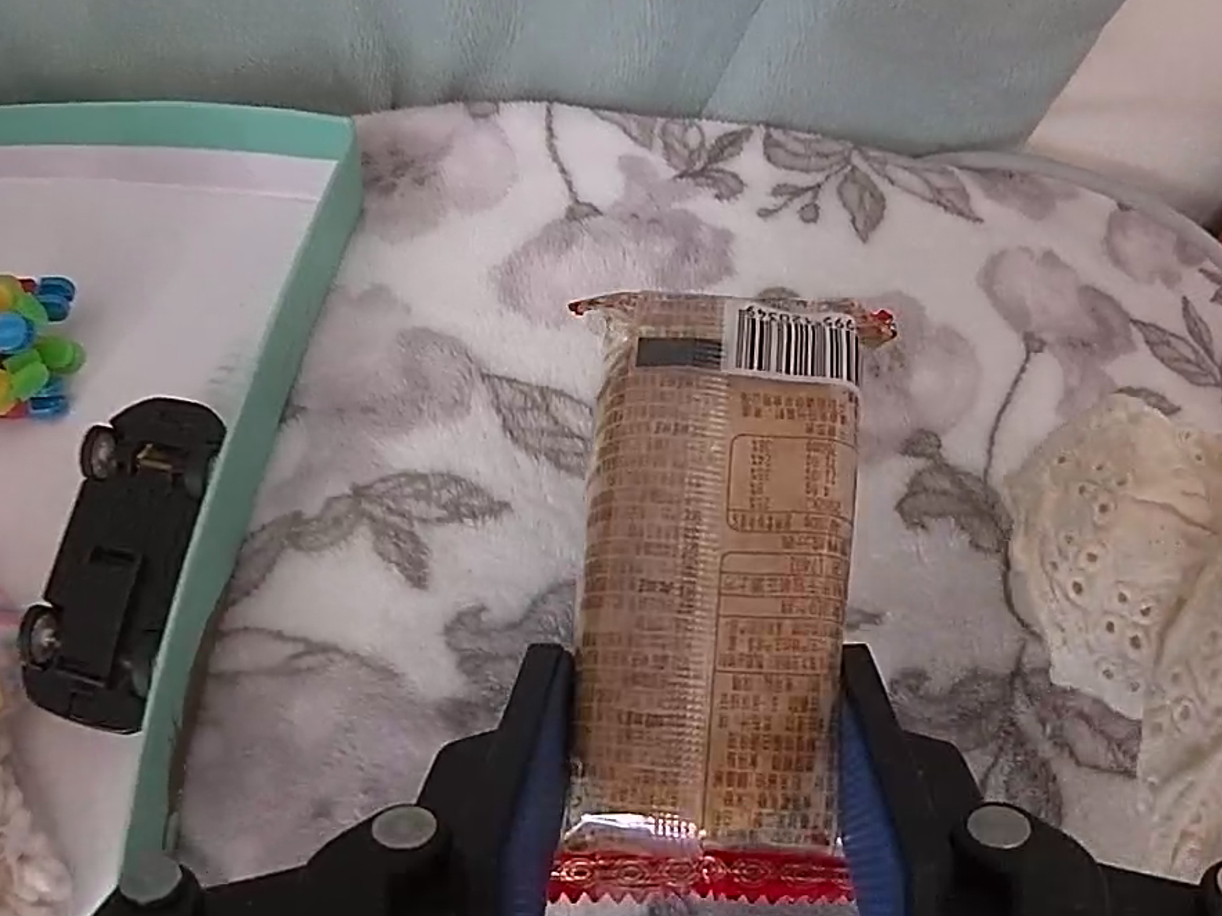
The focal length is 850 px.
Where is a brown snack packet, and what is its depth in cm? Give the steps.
Pixel: (723, 554)
Edge pixels: (581, 593), (846, 600)
Span in pixels = √((846 − 581)² + (600 − 593)²) = 265 px
Actual span ≈ 3.6 cm
Distance from the camera = focal length × actual span / span in pixels = 850 × 3.6 / 265 = 11.5 cm
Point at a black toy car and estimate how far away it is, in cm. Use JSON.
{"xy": [121, 561], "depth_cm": 14.5}
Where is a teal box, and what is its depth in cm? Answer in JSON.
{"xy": [252, 457], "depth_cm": 17.7}
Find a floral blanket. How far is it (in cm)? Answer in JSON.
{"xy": [446, 471], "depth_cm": 19.8}
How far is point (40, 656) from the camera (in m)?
0.132
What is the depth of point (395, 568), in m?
0.184
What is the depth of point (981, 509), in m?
0.221
